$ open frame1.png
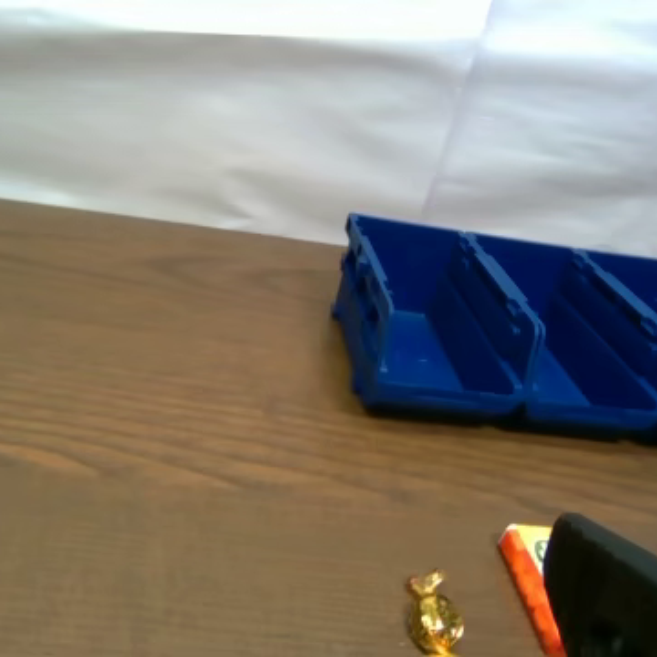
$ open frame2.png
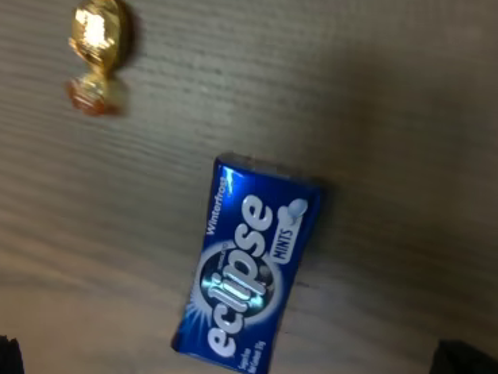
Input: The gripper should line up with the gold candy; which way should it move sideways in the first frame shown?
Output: right
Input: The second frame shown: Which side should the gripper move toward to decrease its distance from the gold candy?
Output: left
